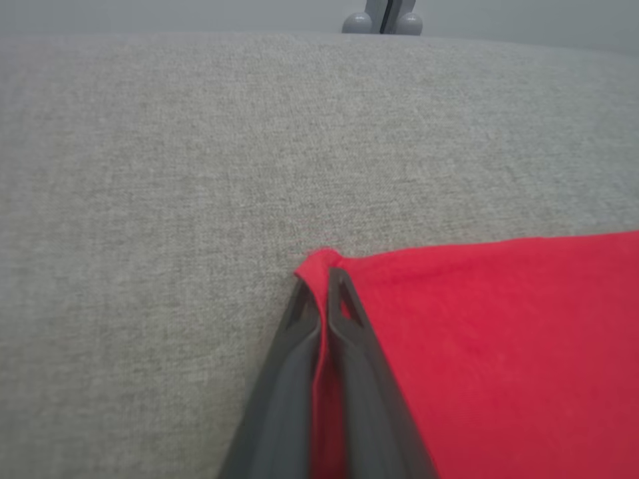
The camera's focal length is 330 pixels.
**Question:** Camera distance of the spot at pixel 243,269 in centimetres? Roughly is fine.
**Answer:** 10 centimetres.

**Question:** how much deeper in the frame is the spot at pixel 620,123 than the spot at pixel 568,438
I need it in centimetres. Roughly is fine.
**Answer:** 9 centimetres.

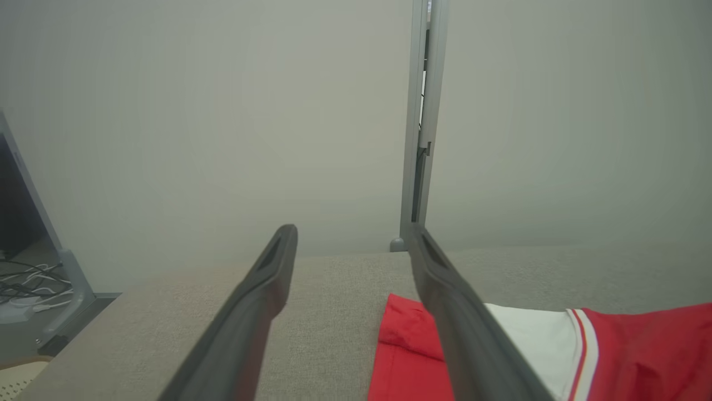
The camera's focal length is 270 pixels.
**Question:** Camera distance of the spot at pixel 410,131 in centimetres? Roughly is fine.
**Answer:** 65 centimetres.

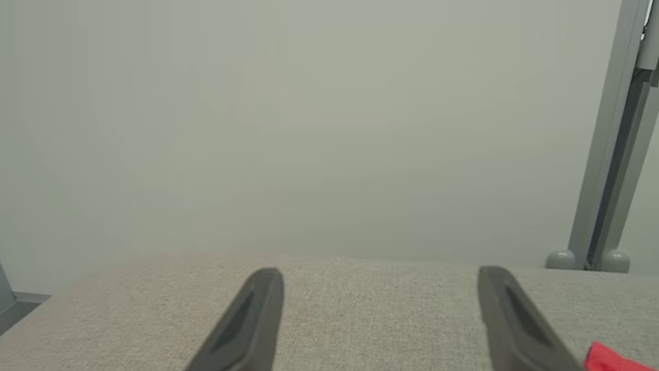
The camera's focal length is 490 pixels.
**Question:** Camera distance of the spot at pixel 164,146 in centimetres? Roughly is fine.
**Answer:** 74 centimetres.

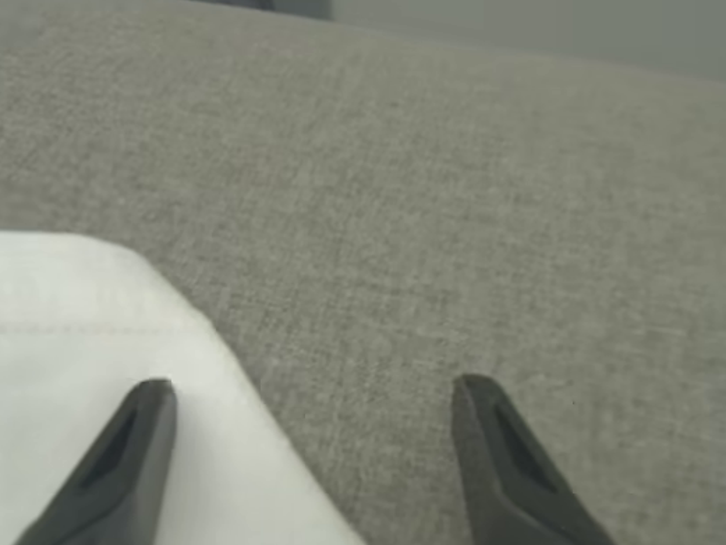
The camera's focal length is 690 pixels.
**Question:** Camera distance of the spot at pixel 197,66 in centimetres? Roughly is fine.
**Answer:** 18 centimetres.

